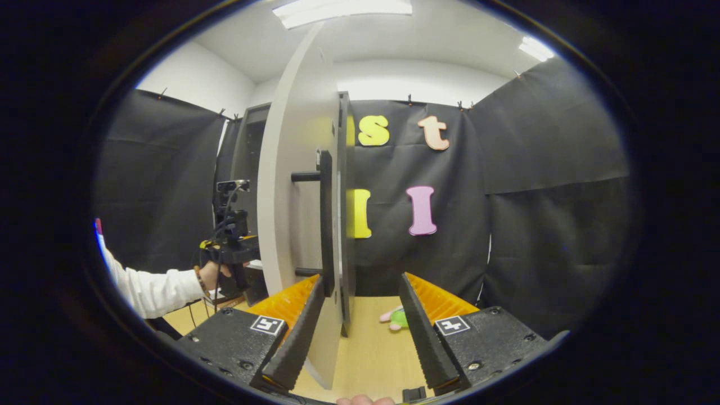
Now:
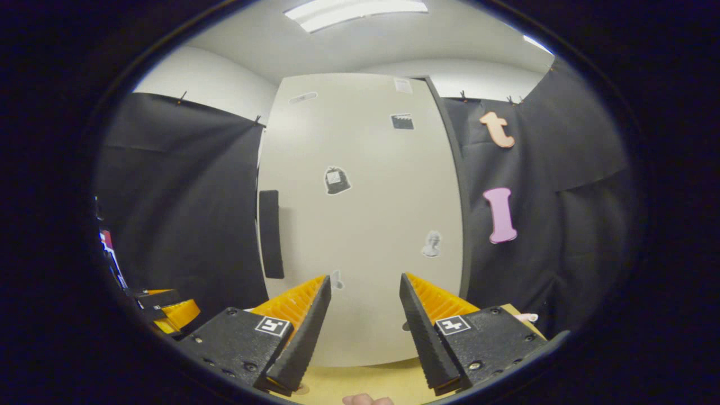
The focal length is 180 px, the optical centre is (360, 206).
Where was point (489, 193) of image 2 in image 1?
[412, 190]
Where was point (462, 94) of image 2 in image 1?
[409, 98]
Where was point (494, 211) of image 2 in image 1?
[414, 207]
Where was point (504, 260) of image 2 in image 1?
[426, 252]
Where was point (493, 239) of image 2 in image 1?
[412, 232]
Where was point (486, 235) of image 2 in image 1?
[406, 228]
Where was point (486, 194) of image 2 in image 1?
[408, 191]
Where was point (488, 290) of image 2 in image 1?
hidden
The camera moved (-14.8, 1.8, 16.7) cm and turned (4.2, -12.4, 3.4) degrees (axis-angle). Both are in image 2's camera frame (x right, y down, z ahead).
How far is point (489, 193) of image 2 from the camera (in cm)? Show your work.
Match in image 1: (412, 190)
Lens distortion: too large to triangulate
Depth by eye ~ 72.1 cm
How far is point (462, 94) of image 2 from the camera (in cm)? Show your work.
Match in image 1: (409, 98)
Lens distortion: too large to triangulate
Depth by eye ~ 80.6 cm
